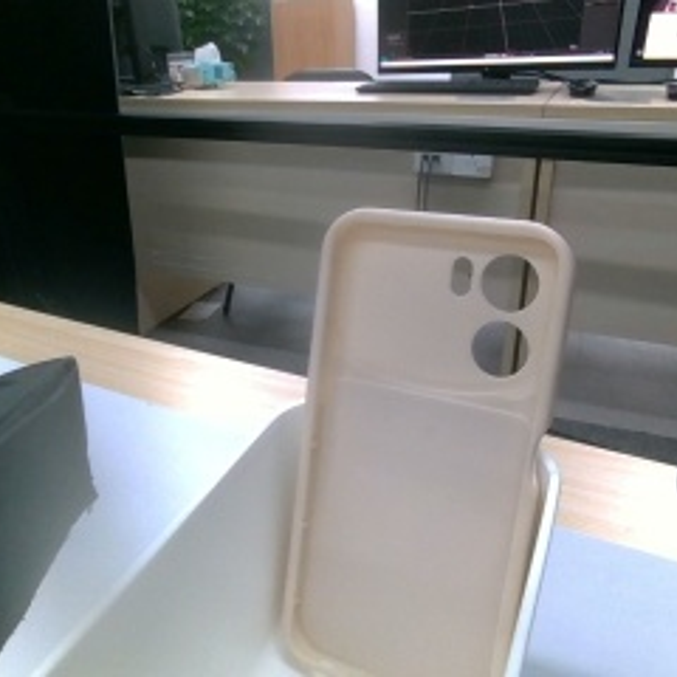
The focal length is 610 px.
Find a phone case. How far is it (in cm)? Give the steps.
Position in the image: (421, 480)
Endpoints: (308, 435), (540, 460)
Size in the image = √((540 - 308)² + (460 - 435)²) = 233 px
Real size ≈ 7.9 cm
Distance from the camera = focal length · real size / size in the image = 610 · 7.9 / 233 = 20.7 cm
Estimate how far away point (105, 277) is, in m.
1.440
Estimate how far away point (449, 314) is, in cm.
20.0
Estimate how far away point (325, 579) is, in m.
0.227
